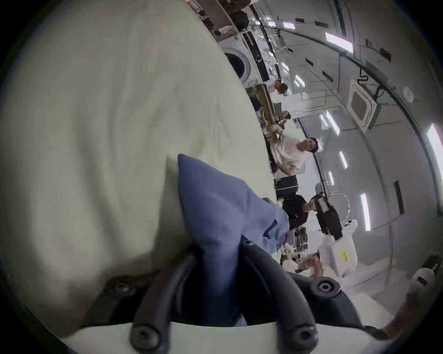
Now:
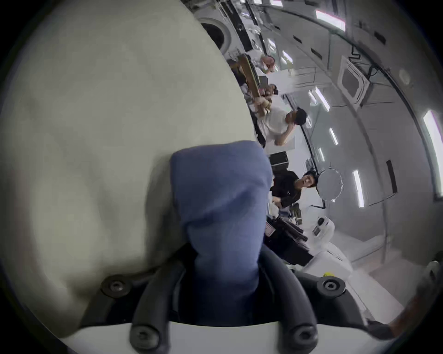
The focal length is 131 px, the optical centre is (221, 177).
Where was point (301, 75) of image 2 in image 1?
[312, 98]
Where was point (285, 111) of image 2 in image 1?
[298, 139]
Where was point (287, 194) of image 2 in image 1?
[294, 217]
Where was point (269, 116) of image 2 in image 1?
[282, 143]
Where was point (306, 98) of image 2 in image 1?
[318, 122]
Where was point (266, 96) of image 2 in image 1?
[280, 122]
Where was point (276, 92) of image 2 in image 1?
[289, 117]
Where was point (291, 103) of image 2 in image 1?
[303, 127]
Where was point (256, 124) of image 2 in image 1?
[269, 149]
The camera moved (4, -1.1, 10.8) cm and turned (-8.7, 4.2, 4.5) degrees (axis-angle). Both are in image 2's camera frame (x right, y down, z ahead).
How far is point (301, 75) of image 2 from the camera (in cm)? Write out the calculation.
Same point in image 1: (312, 98)
Lens distortion: too large to triangulate
Depth ≈ 427.1 cm
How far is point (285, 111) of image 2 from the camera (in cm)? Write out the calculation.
Same point in image 1: (298, 139)
Lens distortion: too large to triangulate
Depth ≈ 144.5 cm
